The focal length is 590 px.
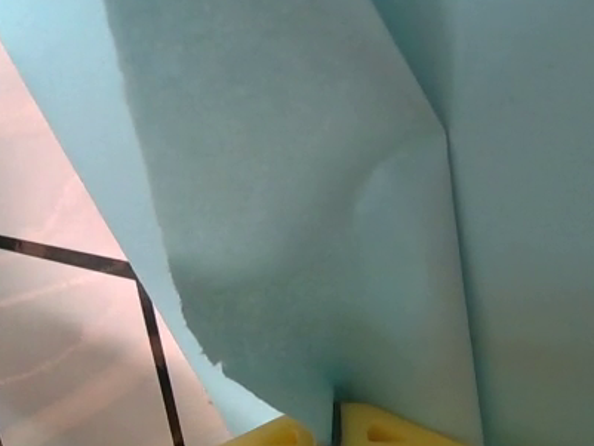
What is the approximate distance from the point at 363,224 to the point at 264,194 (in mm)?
13

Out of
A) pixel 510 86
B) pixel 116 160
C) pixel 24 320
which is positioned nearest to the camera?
pixel 510 86

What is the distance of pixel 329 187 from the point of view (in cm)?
7.3

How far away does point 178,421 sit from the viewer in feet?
0.428

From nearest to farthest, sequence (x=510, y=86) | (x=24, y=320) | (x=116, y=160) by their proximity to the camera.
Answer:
1. (x=510, y=86)
2. (x=116, y=160)
3. (x=24, y=320)

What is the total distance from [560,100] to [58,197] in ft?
0.345

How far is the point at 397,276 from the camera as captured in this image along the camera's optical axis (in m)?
0.076

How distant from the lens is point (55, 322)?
0.490 feet

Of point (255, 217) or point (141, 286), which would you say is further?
point (141, 286)

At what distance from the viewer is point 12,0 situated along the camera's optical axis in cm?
11.3

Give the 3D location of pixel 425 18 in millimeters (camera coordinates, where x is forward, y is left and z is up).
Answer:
(68, -15, 24)

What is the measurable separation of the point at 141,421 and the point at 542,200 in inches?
4.35

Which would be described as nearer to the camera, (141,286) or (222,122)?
(222,122)

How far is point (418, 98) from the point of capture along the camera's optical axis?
70mm

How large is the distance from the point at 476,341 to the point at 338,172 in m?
0.030

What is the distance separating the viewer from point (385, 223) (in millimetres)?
74

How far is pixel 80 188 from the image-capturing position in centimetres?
12.3

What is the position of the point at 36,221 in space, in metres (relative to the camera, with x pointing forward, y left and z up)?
(0.138, 0.061, 0.000)

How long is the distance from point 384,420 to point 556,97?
49 millimetres

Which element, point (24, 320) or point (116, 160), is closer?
point (116, 160)

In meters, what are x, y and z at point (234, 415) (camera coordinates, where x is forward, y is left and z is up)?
(0.117, 0.012, -0.038)

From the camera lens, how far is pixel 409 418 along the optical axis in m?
0.084

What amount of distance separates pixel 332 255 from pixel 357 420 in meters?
0.025
